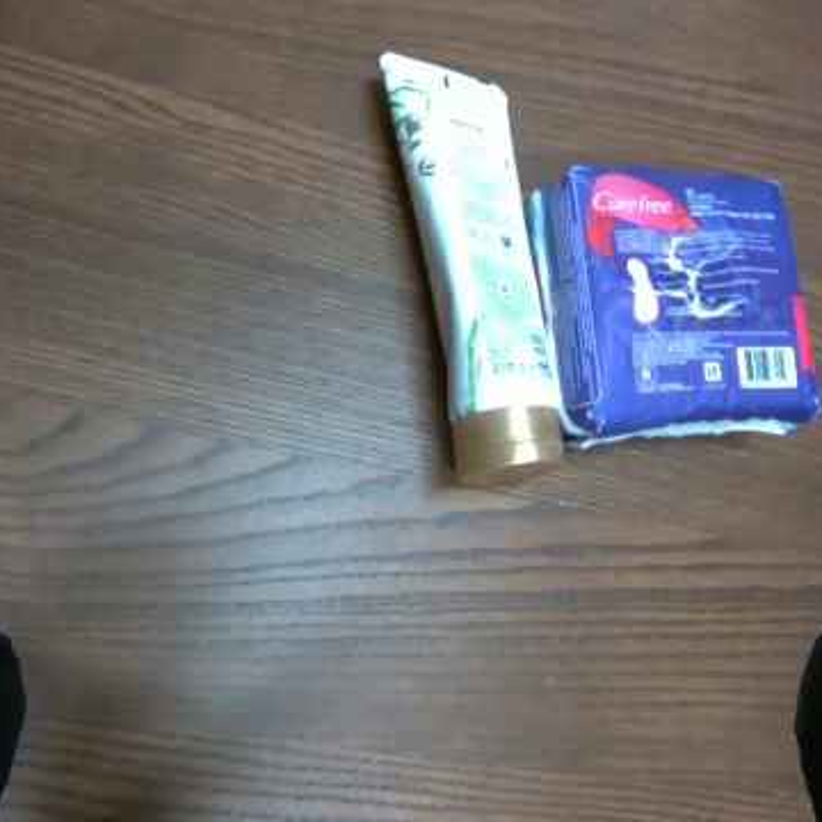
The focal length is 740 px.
Which way should I jog the tool to line it up with the tube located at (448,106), left or right?
Answer:
right
Is the crinkled blue packet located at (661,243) on the gripper's right or left side?
Answer:
right
How far vertically does the tube sit from the gripper's forward line, in the gripper's own frame?
Answer:
up by 48mm
